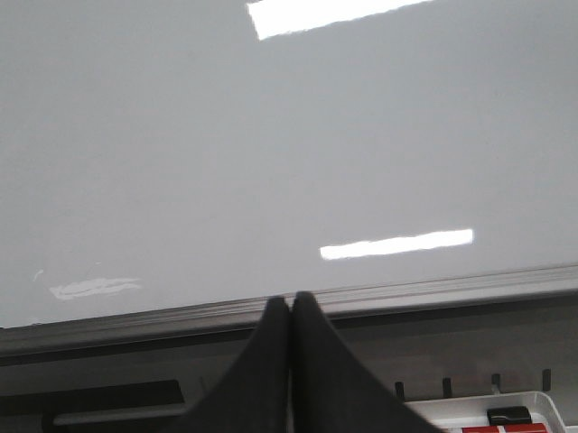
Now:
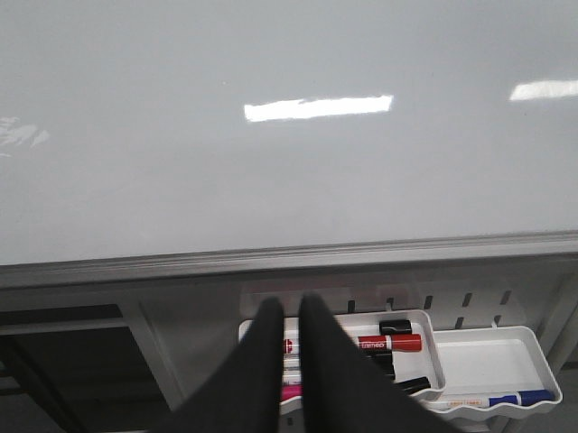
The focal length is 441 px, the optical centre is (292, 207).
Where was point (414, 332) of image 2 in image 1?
[534, 422]
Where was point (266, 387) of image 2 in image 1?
on the gripper
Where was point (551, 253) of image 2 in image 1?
out of view
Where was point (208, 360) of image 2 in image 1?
on the gripper
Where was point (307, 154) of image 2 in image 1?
[369, 183]
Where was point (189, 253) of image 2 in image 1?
[249, 299]
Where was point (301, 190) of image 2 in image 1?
[366, 222]
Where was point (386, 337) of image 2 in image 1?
[499, 428]
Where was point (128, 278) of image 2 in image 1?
[186, 329]
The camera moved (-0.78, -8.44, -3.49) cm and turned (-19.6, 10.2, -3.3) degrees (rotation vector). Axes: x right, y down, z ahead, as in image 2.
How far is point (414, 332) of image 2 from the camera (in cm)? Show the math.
Same point in image 1: (534, 422)
Lens distortion: small
With the camera's turn undone = (534, 422) rotated by (19.6, -10.2, 3.3) degrees = (416, 257)
Parallax in y = 257 - 332 = -75 px
Pixels from centre = 257 - 207 = 50 px
Depth = (focal length * move down - pixels from centre * move ahead) / parallax = (441 * (-8.44) - 50 * (-3.49)) / (-75) = (-3722.04 - (-174.5)) / (-75) = -3547.54 / (-75) = 47.3 cm
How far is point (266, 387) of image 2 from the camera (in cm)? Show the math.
Same point in image 1: it moves with the camera, so can't triangulate
Depth by eye ~ 8.0 cm
